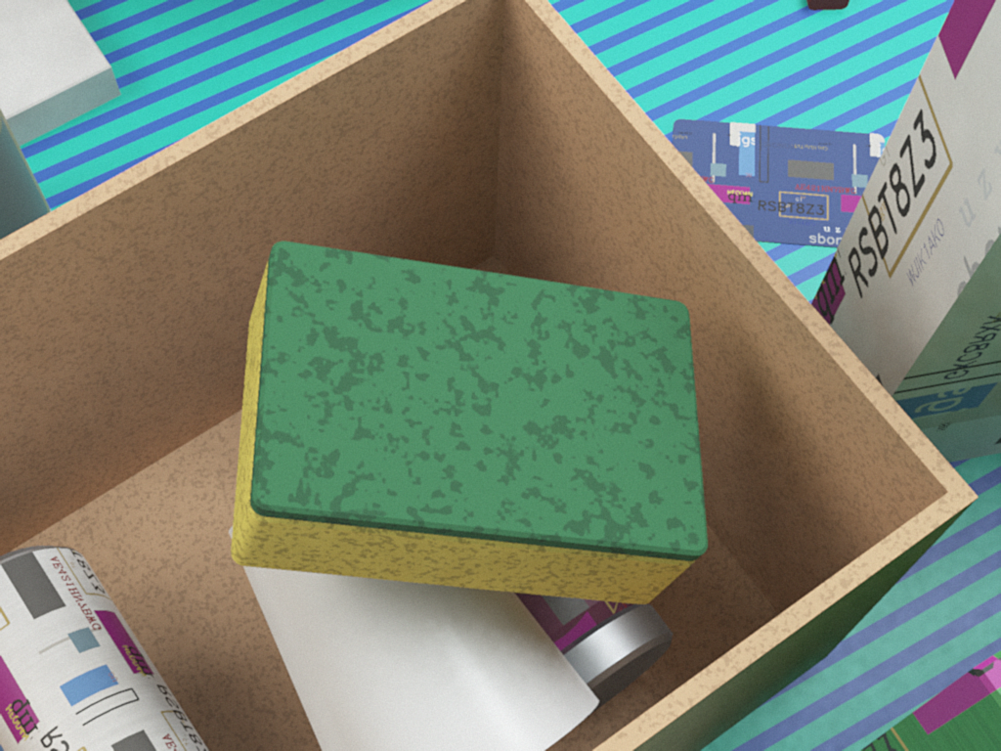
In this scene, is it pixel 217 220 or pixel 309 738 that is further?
pixel 309 738

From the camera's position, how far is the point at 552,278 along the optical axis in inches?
21.36

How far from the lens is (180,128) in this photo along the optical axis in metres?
0.610

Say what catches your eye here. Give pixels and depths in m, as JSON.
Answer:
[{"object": "sponge", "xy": [466, 429], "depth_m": 0.372}]

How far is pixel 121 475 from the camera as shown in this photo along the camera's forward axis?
0.541 meters

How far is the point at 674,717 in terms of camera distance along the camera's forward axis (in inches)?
13.78

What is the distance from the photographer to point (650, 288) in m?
0.469

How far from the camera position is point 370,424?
1.197ft

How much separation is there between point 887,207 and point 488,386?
0.151m

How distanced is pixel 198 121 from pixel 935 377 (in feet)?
1.021

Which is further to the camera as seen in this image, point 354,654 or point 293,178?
point 293,178

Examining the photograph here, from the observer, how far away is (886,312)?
0.471 metres

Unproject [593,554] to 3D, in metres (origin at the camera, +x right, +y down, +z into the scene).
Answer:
(0.023, 0.044, 0.375)

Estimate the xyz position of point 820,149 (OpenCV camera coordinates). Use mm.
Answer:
(130, -92, 612)

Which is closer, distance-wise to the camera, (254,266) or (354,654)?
(354,654)

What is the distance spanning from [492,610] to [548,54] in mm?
160

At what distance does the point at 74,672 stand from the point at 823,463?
225 millimetres

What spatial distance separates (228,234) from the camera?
45.3cm
